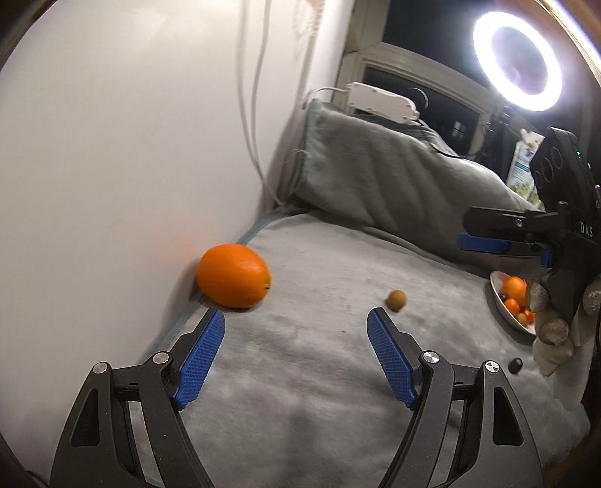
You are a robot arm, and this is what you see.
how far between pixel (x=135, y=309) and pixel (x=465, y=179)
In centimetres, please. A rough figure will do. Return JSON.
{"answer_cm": 48}
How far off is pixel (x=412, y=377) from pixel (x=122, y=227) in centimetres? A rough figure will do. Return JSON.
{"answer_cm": 18}
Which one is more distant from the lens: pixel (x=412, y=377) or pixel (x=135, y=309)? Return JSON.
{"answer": "pixel (x=135, y=309)"}
